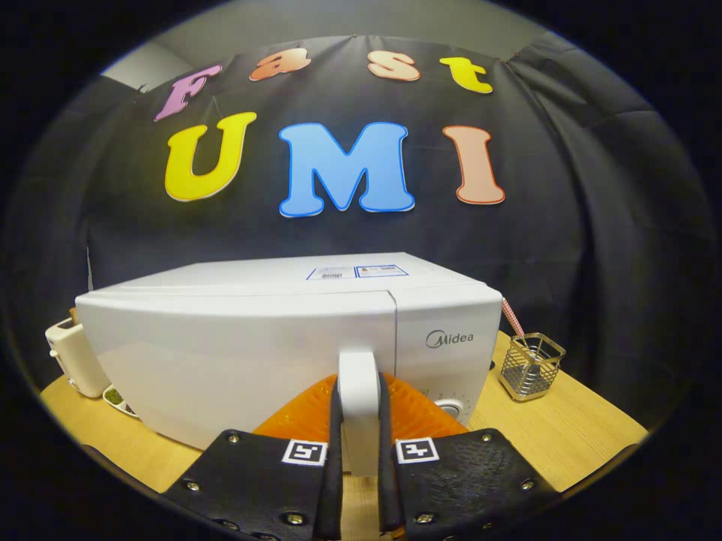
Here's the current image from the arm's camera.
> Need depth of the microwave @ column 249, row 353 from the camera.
The microwave @ column 249, row 353 lies at roughly 0.124 m from the camera.
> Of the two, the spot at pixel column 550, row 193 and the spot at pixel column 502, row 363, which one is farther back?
Between the spot at pixel column 550, row 193 and the spot at pixel column 502, row 363, the object deeper in the scene is the spot at pixel column 550, row 193.
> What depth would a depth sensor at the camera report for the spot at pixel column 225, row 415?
Looking through the camera, the spot at pixel column 225, row 415 is about 0.132 m away.
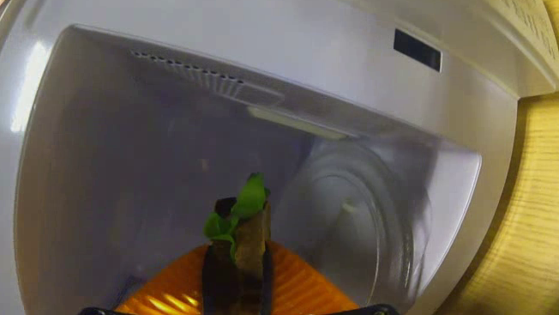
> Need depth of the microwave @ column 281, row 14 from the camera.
The microwave @ column 281, row 14 lies at roughly 0.081 m from the camera.
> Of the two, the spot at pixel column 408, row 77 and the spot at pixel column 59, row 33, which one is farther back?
Between the spot at pixel column 408, row 77 and the spot at pixel column 59, row 33, the object deeper in the scene is the spot at pixel column 408, row 77.
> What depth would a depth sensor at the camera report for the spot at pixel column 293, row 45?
Looking through the camera, the spot at pixel column 293, row 45 is about 0.085 m away.
